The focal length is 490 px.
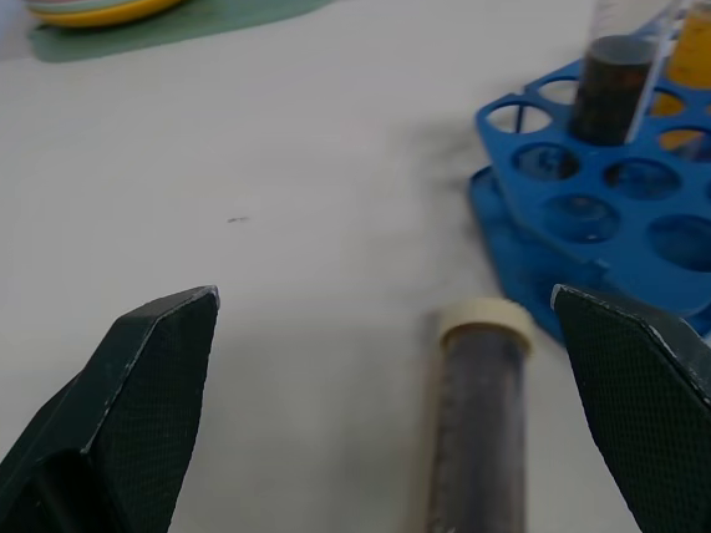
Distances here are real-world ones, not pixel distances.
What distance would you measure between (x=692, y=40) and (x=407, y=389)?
202mm

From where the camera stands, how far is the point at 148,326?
7.2cm

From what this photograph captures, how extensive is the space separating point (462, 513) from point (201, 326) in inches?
3.65

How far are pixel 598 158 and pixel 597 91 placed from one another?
0.027m

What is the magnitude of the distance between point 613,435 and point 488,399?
0.249 ft

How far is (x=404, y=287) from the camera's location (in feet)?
0.717

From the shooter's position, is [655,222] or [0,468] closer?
[0,468]

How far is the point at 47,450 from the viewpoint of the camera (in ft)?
0.181

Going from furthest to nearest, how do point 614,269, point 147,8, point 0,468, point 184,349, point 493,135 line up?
point 147,8
point 493,135
point 614,269
point 184,349
point 0,468

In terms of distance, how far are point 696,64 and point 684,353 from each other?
0.718 ft

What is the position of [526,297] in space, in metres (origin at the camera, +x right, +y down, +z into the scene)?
(0.070, 0.013, 0.206)

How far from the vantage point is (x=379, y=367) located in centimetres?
19.1

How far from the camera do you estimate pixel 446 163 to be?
27.4cm

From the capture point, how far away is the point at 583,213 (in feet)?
0.635

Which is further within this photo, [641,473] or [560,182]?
[560,182]

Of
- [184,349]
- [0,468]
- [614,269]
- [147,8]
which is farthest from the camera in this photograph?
[147,8]

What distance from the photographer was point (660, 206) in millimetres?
182

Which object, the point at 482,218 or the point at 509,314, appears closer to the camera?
the point at 509,314

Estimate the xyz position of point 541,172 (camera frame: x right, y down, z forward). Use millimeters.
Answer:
(81, -41, 217)

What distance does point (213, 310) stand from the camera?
0.097m

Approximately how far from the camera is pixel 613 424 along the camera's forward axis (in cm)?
8.2

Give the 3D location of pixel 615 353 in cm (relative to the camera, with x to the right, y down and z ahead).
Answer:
(4.2, 1.4, 8.0)

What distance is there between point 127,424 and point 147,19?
555mm
